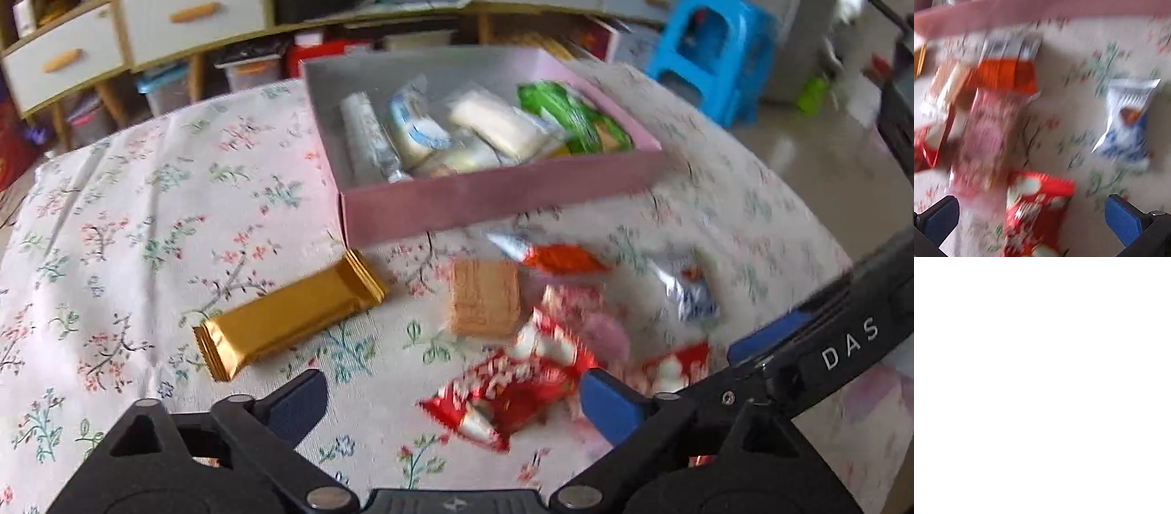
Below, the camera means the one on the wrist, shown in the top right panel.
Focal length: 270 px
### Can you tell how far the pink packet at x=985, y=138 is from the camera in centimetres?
roughly 17.9 centimeters

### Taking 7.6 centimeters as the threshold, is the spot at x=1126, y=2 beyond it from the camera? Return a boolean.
true

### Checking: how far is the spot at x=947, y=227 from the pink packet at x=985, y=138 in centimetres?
roughly 8.0 centimeters

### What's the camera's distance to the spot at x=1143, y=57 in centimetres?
roughly 19.2 centimeters

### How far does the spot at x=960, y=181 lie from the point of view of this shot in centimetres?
roughly 17.6 centimeters

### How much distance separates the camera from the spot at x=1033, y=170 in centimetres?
roughly 19.1 centimeters

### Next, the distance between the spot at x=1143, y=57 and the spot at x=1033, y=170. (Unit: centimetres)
roughly 11.9 centimeters

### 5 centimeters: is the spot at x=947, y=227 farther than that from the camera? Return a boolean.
true

